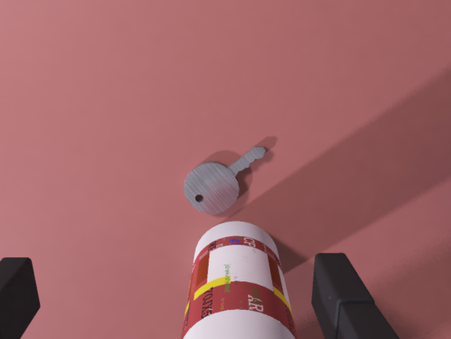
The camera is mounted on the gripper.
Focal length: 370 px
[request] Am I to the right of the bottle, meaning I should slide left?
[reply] No
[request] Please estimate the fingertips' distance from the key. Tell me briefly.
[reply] Distance from the fingertips to the key: 6.7 centimeters.
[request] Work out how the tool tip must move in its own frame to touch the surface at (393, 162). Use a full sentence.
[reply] Expressed in the hand's own frame, the displacement to the surface at (393, 162) is 9.6 centimeters to the right, 1.9 centimeters up and 6.5 centimeters forward.
